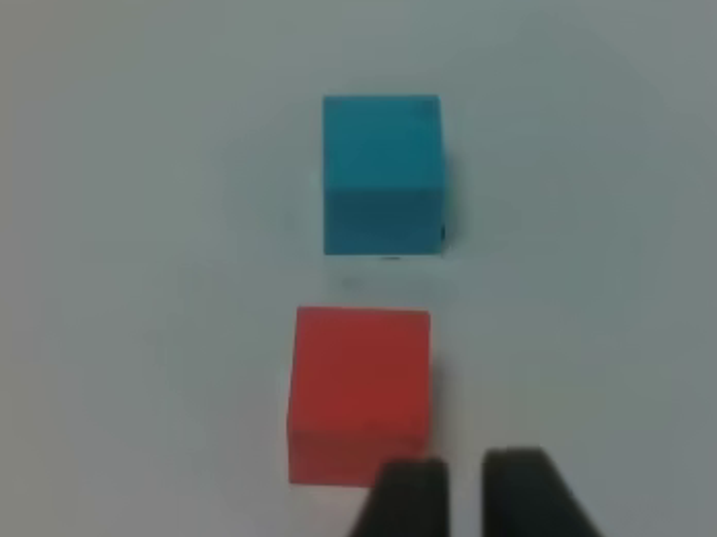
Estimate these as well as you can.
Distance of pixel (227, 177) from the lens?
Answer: Roughly 46.2 cm
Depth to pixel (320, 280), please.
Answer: Roughly 43.6 cm
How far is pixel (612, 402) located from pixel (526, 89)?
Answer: Roughly 14.4 cm
